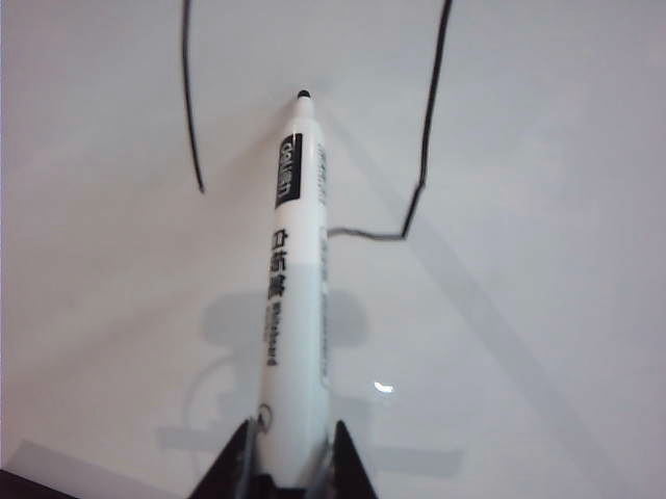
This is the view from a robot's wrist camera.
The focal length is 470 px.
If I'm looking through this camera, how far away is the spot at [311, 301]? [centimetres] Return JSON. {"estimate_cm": 10.9}
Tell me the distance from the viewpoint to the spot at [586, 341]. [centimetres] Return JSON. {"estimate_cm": 19.8}
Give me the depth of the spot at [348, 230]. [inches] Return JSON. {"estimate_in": 8.0}
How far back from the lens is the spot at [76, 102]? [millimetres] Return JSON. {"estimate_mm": 210}
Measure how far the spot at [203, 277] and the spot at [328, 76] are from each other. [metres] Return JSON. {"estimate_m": 0.128}
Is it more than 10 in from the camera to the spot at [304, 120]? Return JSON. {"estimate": false}
